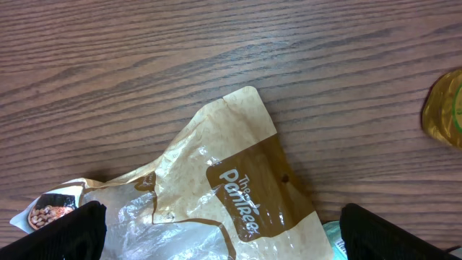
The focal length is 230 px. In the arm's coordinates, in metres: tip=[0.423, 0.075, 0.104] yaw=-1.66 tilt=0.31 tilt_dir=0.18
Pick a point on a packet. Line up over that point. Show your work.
Packet: at (442, 113)
Spot straight below the gripper: (237, 164)
Offset right in the image ≈ 0.146 m
Offset up in the image ≈ 0.037 m
Image right, in the arm's axes = (cos(yaw), sin(yaw)) = (cos(-1.66), sin(-1.66)) = (-0.089, -0.996)
Image up, in the arm's axes = (-sin(yaw), cos(yaw)) = (0.996, -0.089)
Move = offset right * image right + offset up * image up = 0.146 * (-0.089, -0.996) + 0.037 * (0.996, -0.089) = (0.024, -0.149) m
New position = tip + move = (0.423, 0.075) + (0.024, -0.149) = (0.447, -0.074) m
Length of the move = sqrt(0.024^2 + (-0.149)^2) = 0.151 m
Lined up before moving (within 0.02 m)? 0.151 >= 0.02, so no
